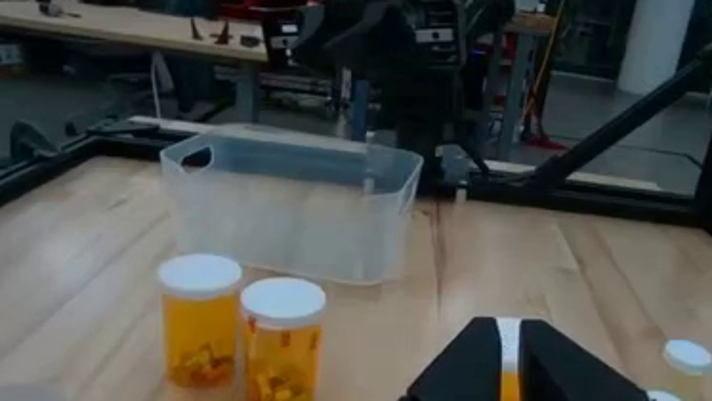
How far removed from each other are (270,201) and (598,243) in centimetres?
36.0

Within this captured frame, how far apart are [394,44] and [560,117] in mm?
3489

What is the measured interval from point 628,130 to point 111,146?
613mm

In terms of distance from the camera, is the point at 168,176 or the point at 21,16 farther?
the point at 21,16

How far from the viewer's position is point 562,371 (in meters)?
0.078

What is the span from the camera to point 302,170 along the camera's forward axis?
2.144ft

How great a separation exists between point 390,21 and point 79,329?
1.050 feet

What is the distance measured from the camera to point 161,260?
542 millimetres

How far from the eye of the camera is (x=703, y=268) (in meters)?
0.609

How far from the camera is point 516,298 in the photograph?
514mm

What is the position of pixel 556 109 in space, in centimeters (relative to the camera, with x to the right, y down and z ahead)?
(133.1, -60.6, 400.2)

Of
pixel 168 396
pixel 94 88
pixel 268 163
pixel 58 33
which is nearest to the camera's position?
pixel 168 396

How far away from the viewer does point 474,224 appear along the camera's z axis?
2.210 ft

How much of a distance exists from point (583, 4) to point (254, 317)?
16.195 feet

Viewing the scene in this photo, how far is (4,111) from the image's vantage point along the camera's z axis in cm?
388.9

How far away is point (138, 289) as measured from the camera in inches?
19.43

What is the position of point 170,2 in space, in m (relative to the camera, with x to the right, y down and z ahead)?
(-0.922, -1.002, 3.444)

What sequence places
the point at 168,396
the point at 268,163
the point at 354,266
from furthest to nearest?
the point at 268,163 → the point at 354,266 → the point at 168,396

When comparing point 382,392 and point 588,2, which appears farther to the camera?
point 588,2

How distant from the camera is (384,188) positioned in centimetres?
62.8

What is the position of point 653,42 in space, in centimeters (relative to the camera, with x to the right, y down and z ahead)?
(230.4, -123.4, 457.2)

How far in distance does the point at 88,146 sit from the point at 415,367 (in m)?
0.519

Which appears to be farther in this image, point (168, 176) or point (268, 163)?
point (268, 163)
